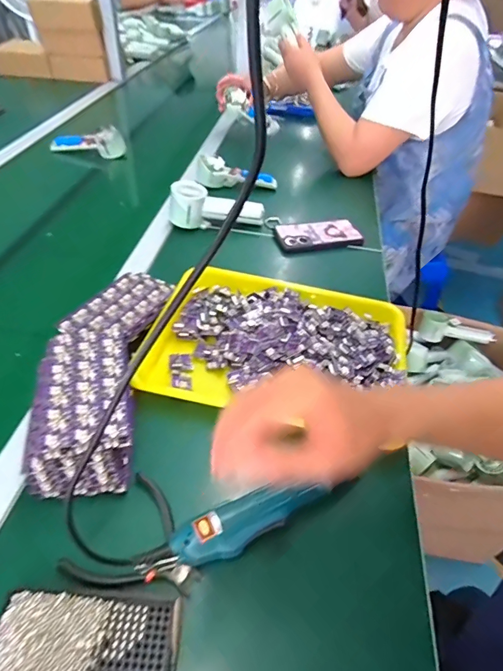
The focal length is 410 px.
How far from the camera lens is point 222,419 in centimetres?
27.5

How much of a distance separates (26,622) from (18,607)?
0.047 feet

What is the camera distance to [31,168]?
0.988 metres

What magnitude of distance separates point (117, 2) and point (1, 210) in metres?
0.930

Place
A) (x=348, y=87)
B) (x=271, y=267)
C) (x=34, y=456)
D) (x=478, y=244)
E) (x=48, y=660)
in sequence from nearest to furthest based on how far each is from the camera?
(x=48, y=660)
(x=34, y=456)
(x=271, y=267)
(x=348, y=87)
(x=478, y=244)

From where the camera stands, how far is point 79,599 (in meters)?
0.331

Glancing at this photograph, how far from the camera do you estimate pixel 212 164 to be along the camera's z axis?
85.7 centimetres

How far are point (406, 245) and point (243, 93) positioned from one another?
1.831 feet

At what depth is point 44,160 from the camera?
98.5cm

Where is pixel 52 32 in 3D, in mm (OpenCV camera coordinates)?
(-621, -944, 1275)

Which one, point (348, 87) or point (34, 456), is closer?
point (34, 456)

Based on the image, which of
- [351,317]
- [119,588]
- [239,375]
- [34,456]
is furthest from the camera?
[351,317]

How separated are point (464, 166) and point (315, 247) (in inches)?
18.71

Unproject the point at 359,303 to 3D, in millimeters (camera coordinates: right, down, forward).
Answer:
(161, -47, 608)

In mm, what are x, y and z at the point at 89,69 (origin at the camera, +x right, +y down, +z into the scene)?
(-536, -878, 1349)

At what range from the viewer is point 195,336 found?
0.551 meters

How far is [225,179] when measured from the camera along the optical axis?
2.880ft

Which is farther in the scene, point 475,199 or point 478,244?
point 478,244

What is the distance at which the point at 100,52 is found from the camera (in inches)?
51.39

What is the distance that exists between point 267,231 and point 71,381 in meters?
0.480

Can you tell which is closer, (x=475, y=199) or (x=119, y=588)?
(x=119, y=588)

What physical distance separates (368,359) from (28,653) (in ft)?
1.433

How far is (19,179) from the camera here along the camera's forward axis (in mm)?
991
